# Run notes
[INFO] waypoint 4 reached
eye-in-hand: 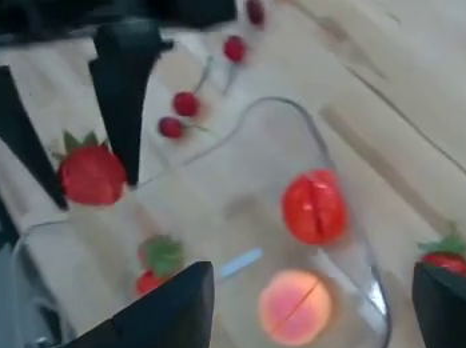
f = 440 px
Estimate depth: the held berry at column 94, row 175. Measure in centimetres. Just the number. 20.9
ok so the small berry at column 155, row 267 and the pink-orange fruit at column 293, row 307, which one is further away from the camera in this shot small berry
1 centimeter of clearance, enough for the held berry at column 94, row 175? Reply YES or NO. NO
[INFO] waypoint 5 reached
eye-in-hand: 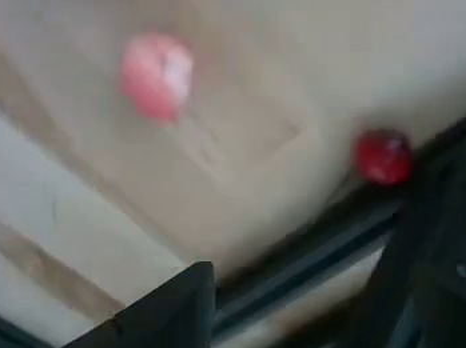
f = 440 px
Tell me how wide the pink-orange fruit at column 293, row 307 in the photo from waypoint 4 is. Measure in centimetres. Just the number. 5.3
